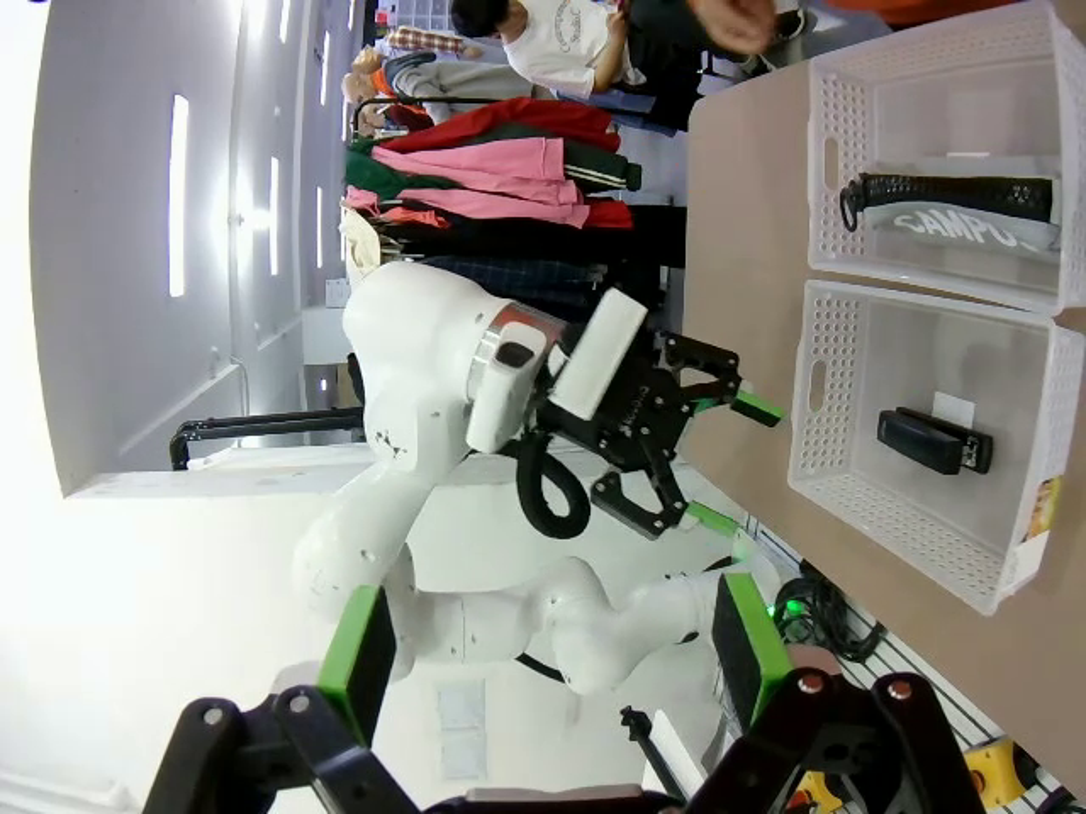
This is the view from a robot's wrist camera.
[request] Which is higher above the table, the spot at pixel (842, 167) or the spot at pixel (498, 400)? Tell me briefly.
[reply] It's the spot at pixel (498, 400).
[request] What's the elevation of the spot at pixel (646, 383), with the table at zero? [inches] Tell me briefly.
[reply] It's 11.3 in up.
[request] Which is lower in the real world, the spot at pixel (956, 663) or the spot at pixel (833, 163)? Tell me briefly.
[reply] The spot at pixel (956, 663) is lower.
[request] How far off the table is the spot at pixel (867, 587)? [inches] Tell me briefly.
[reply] It's 0.0 in up.
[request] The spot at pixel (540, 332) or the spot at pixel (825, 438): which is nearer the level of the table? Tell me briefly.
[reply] It's the spot at pixel (825, 438).
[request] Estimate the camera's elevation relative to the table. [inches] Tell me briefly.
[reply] It's 17.5 in up.
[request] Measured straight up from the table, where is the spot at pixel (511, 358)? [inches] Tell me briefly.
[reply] It's 15.0 in up.
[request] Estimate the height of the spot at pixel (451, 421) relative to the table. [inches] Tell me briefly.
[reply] Its height is 16.4 in.
